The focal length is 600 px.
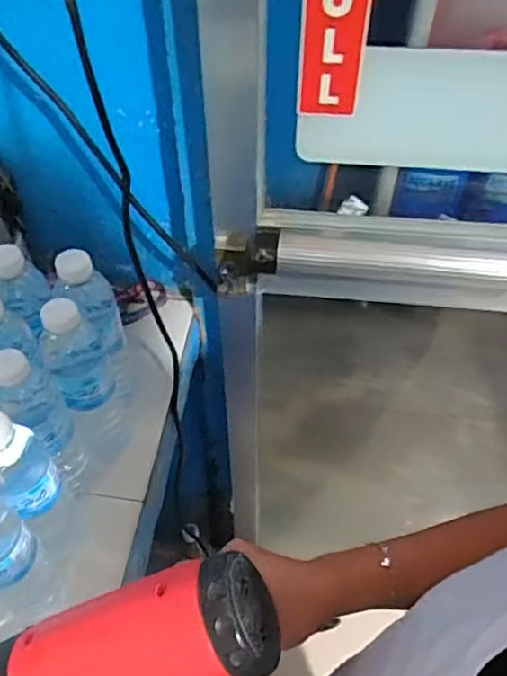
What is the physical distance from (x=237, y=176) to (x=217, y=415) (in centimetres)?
49.7

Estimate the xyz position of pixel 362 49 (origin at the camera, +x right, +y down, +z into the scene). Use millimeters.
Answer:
(84, -217, 533)

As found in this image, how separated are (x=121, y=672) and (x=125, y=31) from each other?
54.3cm

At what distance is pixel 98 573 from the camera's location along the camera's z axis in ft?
1.834

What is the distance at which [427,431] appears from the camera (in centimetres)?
175.0

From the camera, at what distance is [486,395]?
71.07 inches

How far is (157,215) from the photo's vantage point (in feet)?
2.430

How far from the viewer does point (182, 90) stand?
589 millimetres

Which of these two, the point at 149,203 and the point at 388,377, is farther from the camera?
the point at 388,377

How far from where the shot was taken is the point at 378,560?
0.418 m

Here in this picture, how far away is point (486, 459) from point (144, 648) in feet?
5.313

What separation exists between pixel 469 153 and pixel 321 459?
117.2 cm

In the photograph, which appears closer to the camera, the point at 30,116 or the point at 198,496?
the point at 30,116

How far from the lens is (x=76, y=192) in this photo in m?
0.716

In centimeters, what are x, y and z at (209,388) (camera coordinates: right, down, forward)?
(-7.2, 9.0, 95.6)

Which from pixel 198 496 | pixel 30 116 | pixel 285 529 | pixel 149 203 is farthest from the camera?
pixel 285 529

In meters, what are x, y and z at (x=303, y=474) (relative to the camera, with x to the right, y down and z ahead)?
(0.137, 0.388, 1.619)

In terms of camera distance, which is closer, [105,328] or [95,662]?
[95,662]

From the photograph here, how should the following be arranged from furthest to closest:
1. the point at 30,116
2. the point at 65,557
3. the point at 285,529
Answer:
the point at 285,529
the point at 30,116
the point at 65,557

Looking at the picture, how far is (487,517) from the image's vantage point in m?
0.463

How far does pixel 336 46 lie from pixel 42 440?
1.320 feet

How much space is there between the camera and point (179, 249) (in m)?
0.708

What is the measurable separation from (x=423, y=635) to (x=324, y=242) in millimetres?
407
